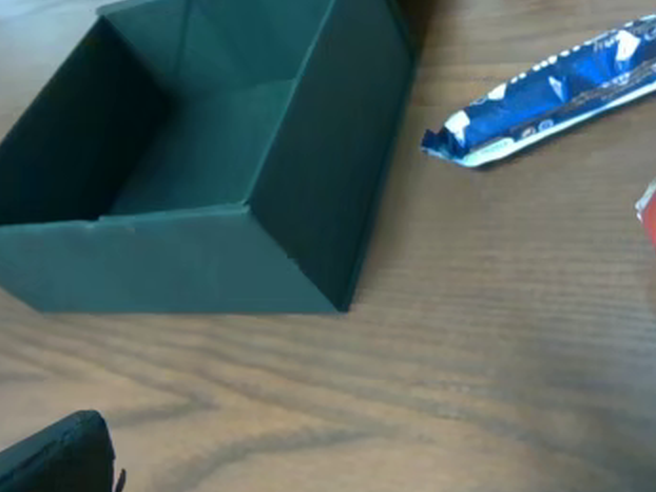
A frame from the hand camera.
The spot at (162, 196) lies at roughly 15.9 inches from the camera.
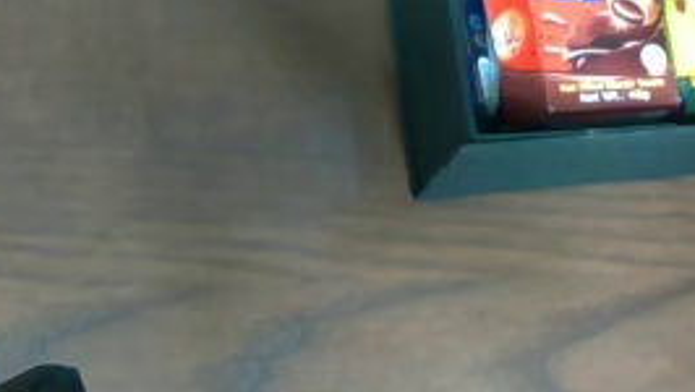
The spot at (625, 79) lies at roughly 12.8 inches from the camera.
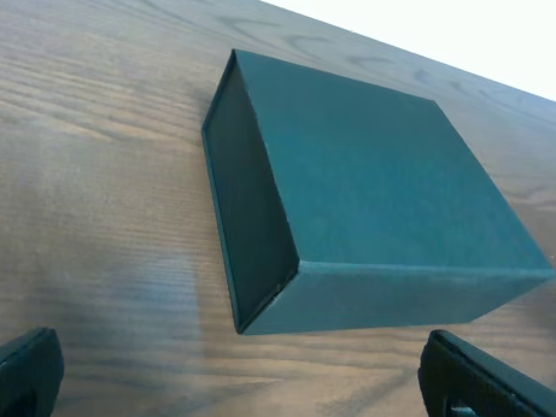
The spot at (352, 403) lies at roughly 9.6 inches from the camera.
